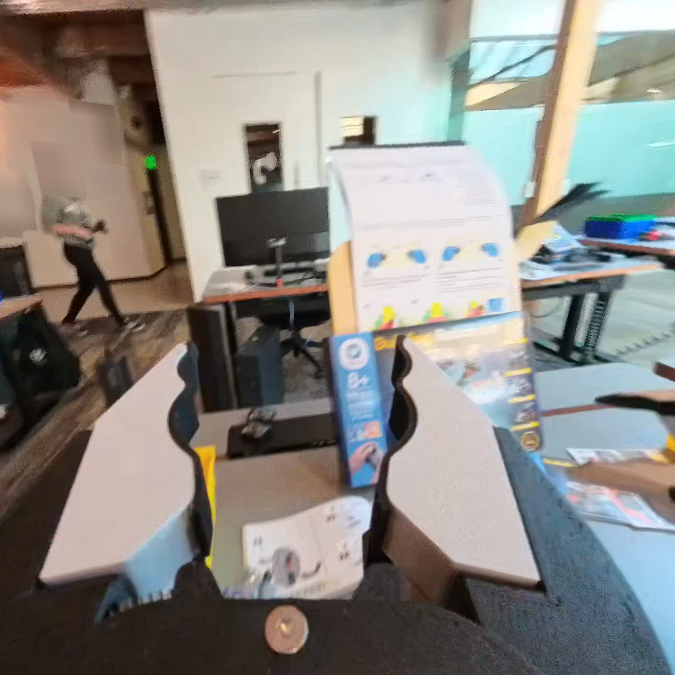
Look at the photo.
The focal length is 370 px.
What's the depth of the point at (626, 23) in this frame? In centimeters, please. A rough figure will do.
In this image, the depth of the point at (626, 23) is roughly 415 cm.
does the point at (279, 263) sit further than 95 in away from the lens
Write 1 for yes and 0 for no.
0
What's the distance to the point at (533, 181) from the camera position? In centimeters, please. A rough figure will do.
Looking through the camera, the point at (533, 181) is about 317 cm away.
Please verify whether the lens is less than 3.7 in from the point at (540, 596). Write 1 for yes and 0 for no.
1
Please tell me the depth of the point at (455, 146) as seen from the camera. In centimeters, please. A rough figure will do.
From the viewpoint of this photo, the point at (455, 146) is 75 cm away.
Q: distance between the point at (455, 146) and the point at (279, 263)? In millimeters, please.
The straight-line distance between the point at (455, 146) and the point at (279, 263) is 1143 mm.
